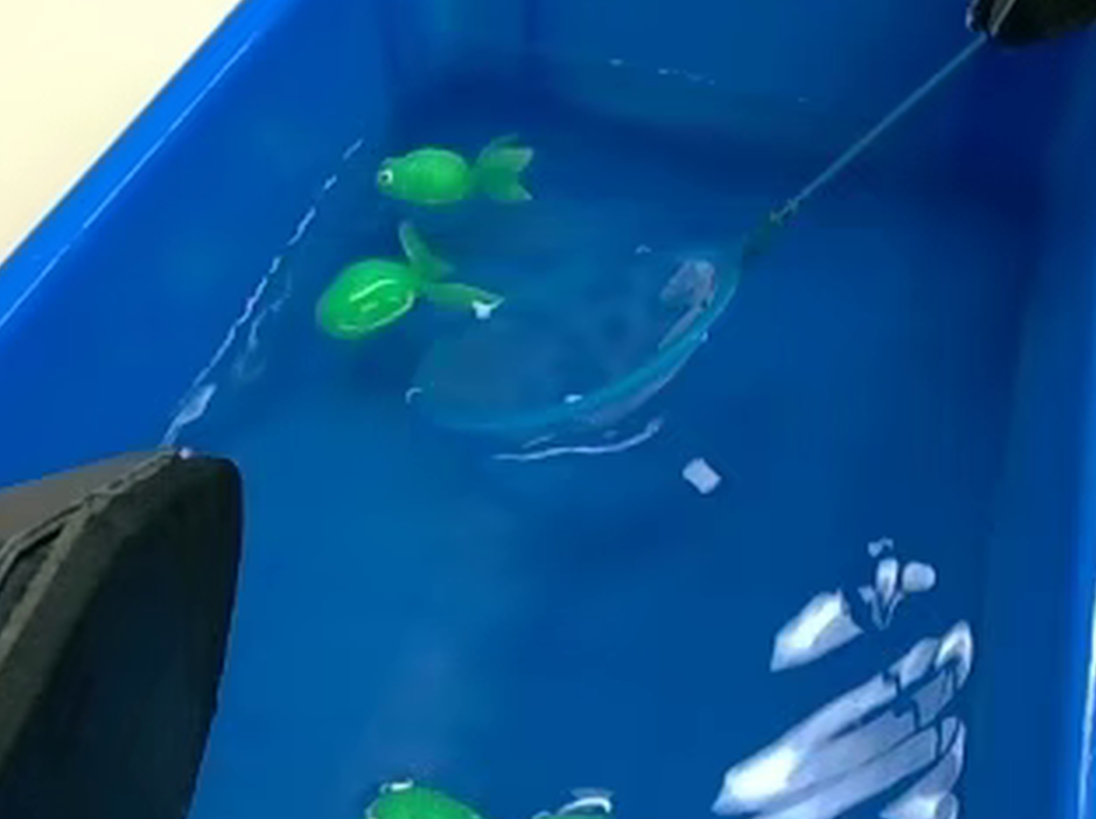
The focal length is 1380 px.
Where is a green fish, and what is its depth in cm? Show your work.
Pixel: (428, 176)
Endpoints: (376, 176), (522, 169)
Apparent span = sqrt((522 - 376)^2 + (176 - 169)^2) = 146 px
Physical span: about 3.6 cm
Distance from the camera = focal length * physical span / apparent span = 1380 * 3.6 / 146 = 34.0 cm
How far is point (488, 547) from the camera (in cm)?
26.3
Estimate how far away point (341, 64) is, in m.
0.308
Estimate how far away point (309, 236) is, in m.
0.313
